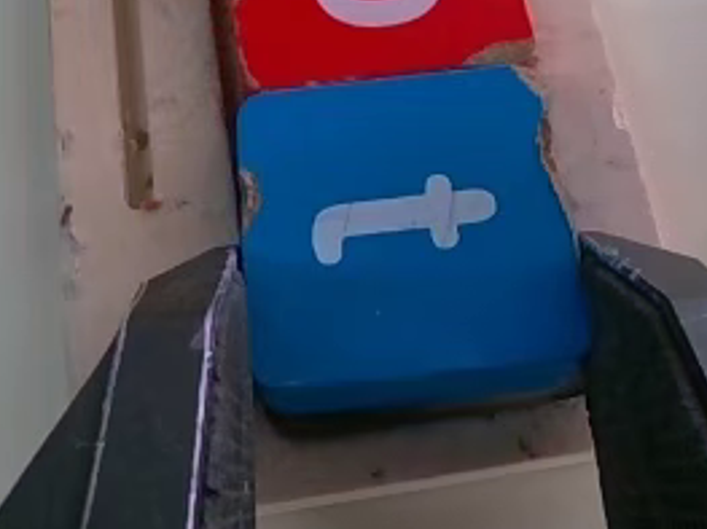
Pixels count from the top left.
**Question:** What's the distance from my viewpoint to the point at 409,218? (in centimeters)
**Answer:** 9.9

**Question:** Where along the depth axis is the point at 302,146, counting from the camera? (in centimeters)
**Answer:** 10.2

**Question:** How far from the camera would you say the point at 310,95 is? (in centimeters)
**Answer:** 10.4

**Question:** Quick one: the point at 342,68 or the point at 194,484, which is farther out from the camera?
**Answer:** point at 342,68

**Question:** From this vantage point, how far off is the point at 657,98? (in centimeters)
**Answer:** 12.1

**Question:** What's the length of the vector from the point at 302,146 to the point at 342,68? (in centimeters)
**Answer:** 0.9

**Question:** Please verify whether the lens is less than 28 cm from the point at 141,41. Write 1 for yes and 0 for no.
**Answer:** 1

